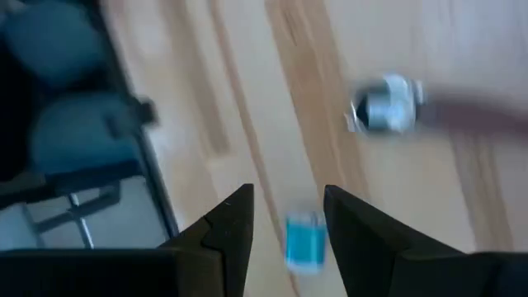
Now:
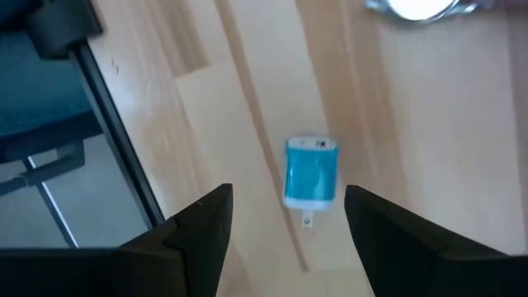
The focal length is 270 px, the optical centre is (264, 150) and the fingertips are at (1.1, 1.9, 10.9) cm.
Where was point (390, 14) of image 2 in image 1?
[361, 131]
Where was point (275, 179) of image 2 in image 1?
[281, 247]
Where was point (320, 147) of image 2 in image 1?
[312, 224]
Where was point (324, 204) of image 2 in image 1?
[317, 266]
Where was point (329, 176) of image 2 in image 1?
[320, 245]
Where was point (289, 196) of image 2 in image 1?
[289, 259]
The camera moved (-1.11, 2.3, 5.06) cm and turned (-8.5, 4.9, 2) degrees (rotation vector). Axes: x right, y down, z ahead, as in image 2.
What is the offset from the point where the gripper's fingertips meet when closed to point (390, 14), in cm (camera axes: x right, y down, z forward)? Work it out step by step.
Same point in image 1: (361, 131)
Lens distortion: small
Corrected for the turn = (361, 131) rotated by (8.5, -4.9, -2) degrees = (336, 88)
Disparity in y = 88 - 14 = 74 px
Pixels from centre = 88 - 150 = -62 px
Depth = (focal length * move down - pixels from centre * move ahead) / disparity = (270 * 2.3 - (-62) * 5.06) / 74 = (621 - (-313.72)) / 74 = 934.72 / 74 = 12.6 cm
Right of the camera = (x - centre x) * depth / focal length = (390 - 264) * 12.6 / 270 = 5.9 cm
Down from the camera = (y - centre y) * depth / focal length = (14 - 150) * 12.6 / 270 = -6.3 cm
Offset = (right, down, depth) - fingertips = (5.9, -6.3, 12.6) - (1.1, 1.9, 10.9) = (4.8, -8.2, 1.7) cm
Between the fingers? no
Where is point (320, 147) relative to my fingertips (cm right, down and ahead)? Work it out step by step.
Same point in image 1: (312, 224)
Lens distortion: small
Corrected for the turn = (312, 224) rotated by (8.5, -4.9, -2) degrees = (289, 180)
Disparity in y = 180 - 147 = 33 px
Pixels from centre = 180 - 150 = 30 px
Depth = (focal length * move down - pixels from centre * move ahead) / disparity = (270 * 2.3 - 30 * 5.06) / 33 = (621 - 151.8) / 33 = 469.2 / 33 = 14.2 cm
Right of the camera = (x - centre x) * depth / focal length = (320 - 264) * 14.2 / 270 = 2.9 cm
Down from the camera = (y - centre y) * depth / focal length = (147 - 150) * 14.2 / 270 = -0.2 cm
Offset = (right, down, depth) - fingertips = (2.9, -0.2, 14.2) - (1.1, 1.9, 10.9) = (1.8, -2.1, 3.3) cm
Between the fingers? no
